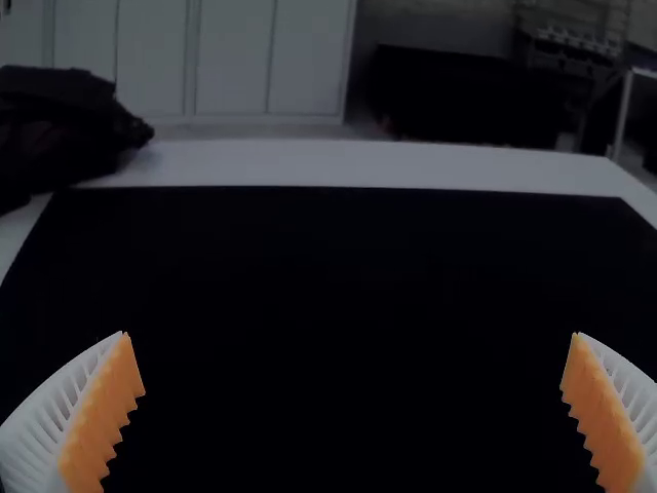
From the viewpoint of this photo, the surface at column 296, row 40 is 3.295m away.
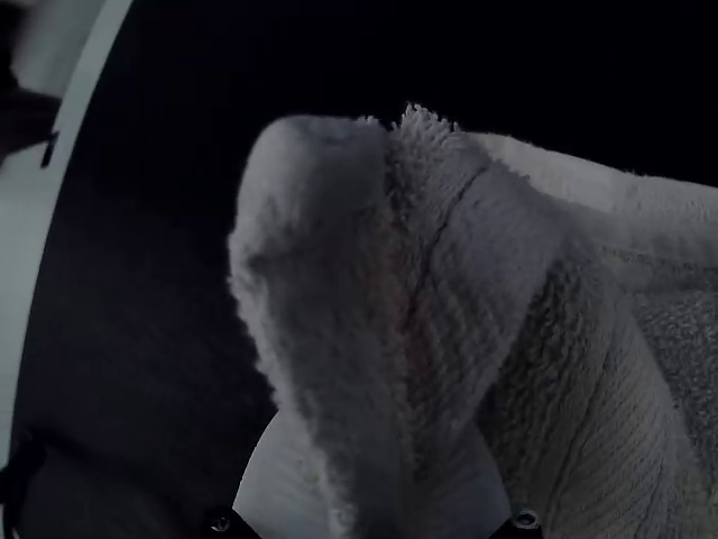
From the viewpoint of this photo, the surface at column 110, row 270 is 0.410m away.
